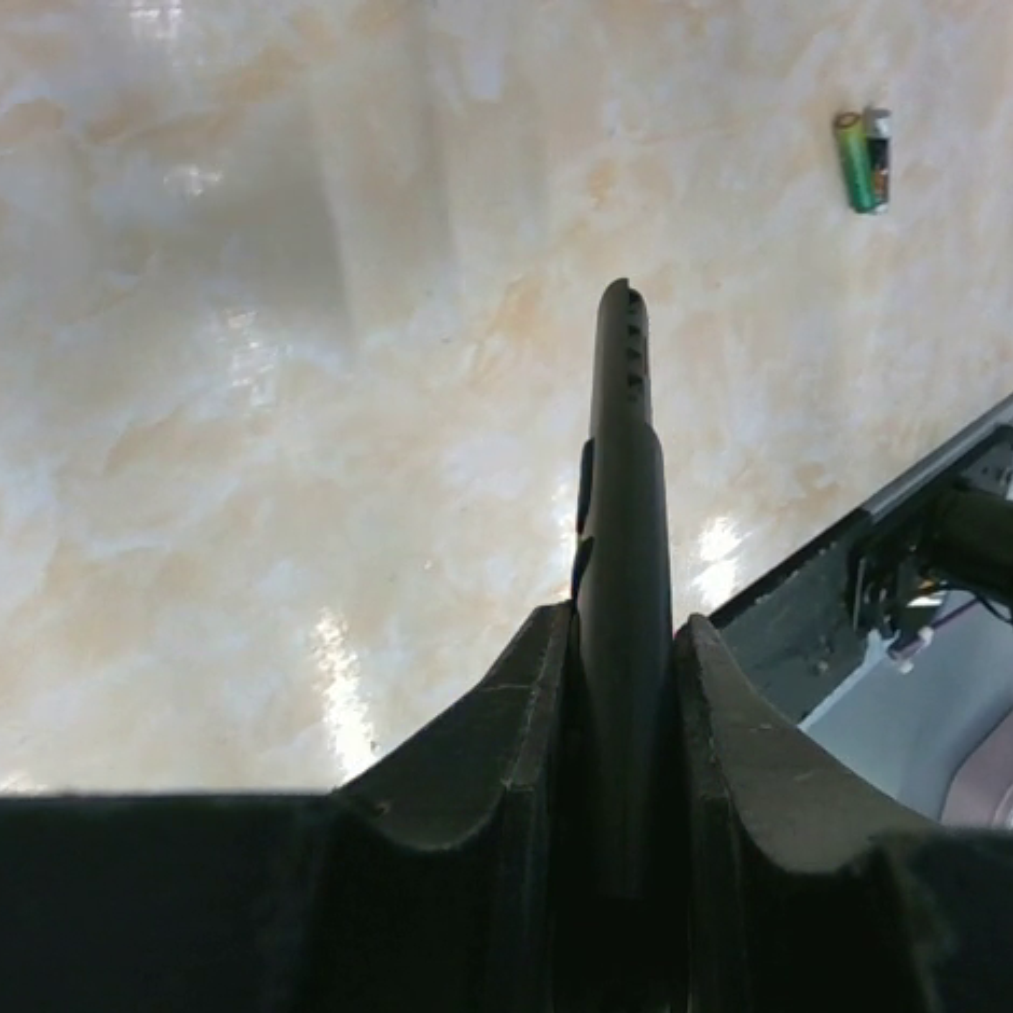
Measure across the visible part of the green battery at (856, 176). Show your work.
Physical span ~ 4.3 cm
Endpoints: (846, 112), (863, 212)
Span in the image = sqrt((863 - 846)**2 + (212 - 112)**2) = 101 px
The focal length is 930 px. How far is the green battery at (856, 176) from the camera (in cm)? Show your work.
Depth = focal length * physical span / span in the image = 930 * 4.3 / 101 = 39.6 cm
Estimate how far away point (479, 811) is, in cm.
7.6
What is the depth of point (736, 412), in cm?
39.2
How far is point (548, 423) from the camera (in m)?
0.31
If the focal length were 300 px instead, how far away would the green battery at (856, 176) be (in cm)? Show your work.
Depth = focal length * physical span / span in the image = 300 * 4.3 / 101 = 12.8 cm
